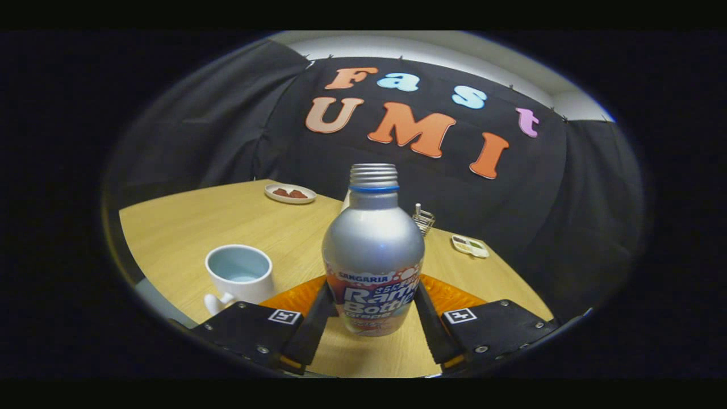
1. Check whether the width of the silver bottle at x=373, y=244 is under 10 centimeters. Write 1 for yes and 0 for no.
1
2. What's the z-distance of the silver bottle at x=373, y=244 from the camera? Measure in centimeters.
9.4
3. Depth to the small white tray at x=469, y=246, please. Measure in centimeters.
66.1
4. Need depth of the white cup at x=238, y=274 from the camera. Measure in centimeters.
17.0
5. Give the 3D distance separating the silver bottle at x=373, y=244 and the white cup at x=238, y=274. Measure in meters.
0.197
